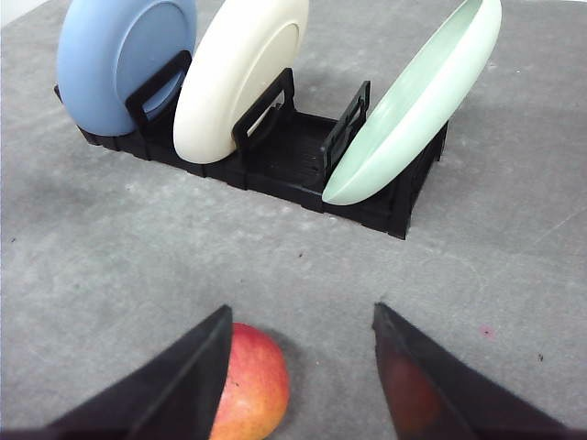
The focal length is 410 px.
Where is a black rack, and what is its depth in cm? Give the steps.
Location: (288, 159)
Edge pixels: (246, 189), (282, 72)
Apparent size = sqrt((282 - 246)^2 + (189 - 72)^2) = 122 px
Actual size ≈ 12.1 cm
Distance = focal length * actual size / apparent size = 410 * 12.1 / 122 = 40.7 cm
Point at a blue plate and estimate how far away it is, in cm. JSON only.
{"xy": [115, 41], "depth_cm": 37.0}
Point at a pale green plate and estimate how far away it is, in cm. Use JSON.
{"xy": [435, 82], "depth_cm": 23.9}
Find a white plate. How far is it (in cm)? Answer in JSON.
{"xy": [253, 37], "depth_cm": 31.7}
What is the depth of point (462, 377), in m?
0.082
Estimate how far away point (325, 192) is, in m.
0.335
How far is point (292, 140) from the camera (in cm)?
45.4
